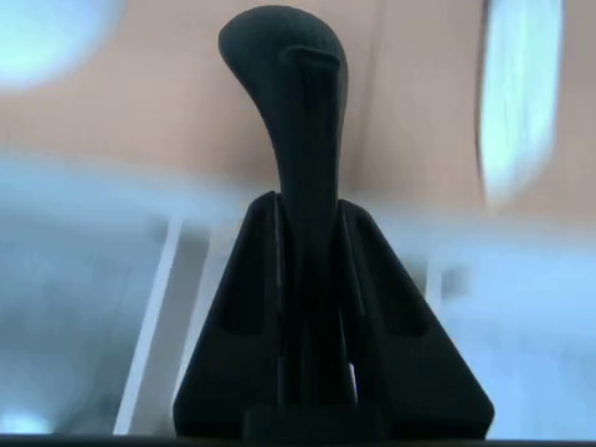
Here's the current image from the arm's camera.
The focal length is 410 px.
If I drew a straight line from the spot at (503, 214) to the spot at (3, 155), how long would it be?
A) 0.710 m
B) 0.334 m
B)
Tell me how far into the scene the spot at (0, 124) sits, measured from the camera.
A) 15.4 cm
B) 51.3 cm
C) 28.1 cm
C)
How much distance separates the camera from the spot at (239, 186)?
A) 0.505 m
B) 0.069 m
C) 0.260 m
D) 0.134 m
C)
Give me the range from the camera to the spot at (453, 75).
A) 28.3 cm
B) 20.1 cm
A)
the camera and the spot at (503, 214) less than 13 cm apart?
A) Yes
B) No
B)
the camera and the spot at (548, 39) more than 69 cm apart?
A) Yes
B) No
B)
